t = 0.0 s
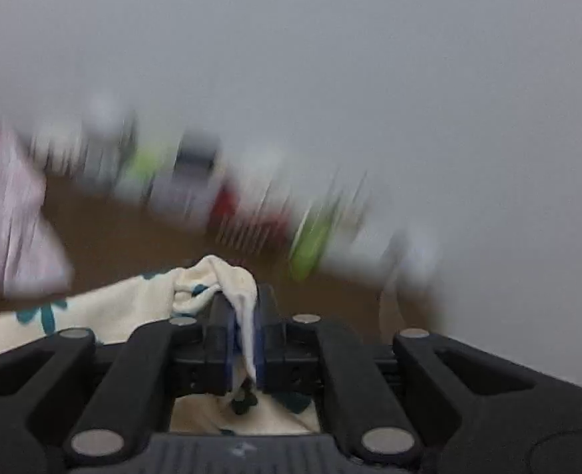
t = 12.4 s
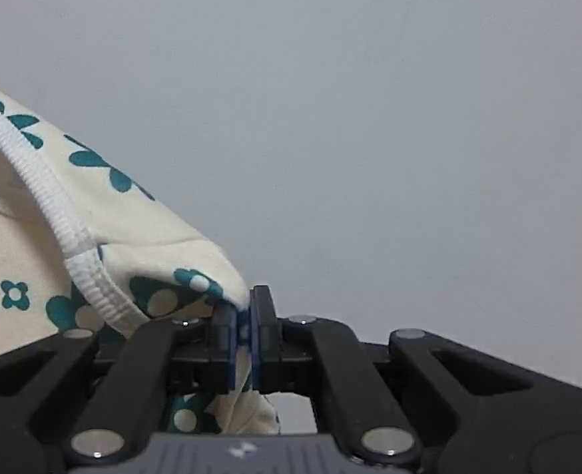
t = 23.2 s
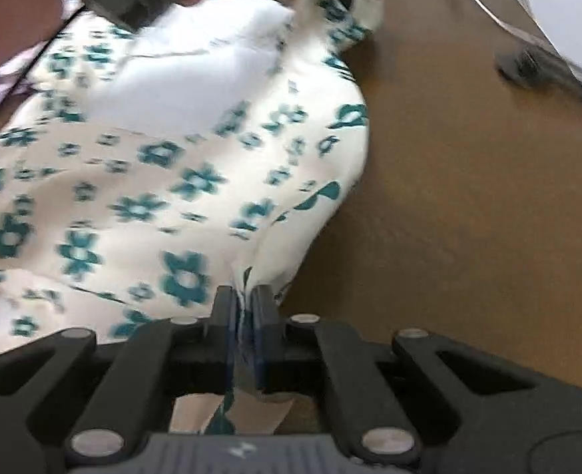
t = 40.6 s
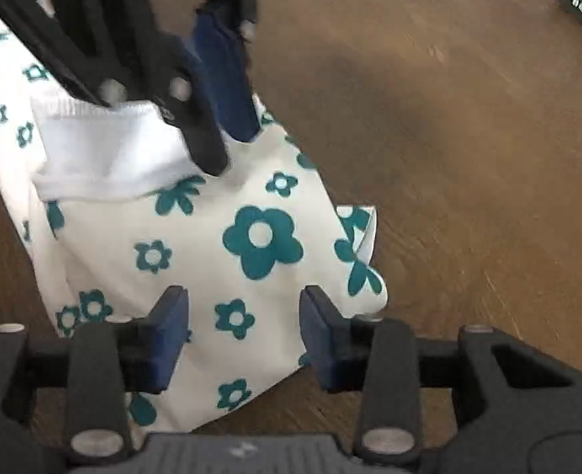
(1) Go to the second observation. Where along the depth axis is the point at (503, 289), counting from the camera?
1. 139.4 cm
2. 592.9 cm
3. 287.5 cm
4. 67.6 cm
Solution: 4
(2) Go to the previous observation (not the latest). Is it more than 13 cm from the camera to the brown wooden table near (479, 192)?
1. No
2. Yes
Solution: 2
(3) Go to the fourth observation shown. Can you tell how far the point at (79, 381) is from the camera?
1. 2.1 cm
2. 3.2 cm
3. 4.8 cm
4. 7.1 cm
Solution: 4
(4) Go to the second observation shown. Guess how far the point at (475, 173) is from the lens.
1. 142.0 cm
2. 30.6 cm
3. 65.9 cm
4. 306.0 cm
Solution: 3
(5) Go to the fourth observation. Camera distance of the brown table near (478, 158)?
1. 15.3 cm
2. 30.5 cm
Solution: 2
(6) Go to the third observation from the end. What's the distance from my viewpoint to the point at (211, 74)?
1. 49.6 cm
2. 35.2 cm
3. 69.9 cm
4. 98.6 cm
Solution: 3
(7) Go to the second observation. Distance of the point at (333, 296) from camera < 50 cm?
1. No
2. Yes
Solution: 1
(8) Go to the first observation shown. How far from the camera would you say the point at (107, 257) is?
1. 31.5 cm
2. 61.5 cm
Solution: 2
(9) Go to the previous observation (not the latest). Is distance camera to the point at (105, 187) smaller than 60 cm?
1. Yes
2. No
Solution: 1
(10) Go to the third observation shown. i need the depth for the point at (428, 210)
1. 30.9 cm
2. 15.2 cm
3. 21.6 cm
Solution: 1
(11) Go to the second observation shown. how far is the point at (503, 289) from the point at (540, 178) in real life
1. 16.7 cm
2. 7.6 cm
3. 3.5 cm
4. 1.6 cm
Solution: 1
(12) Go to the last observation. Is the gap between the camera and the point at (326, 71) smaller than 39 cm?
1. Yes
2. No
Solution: 1
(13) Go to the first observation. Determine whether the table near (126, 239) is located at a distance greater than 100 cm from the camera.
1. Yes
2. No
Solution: 2
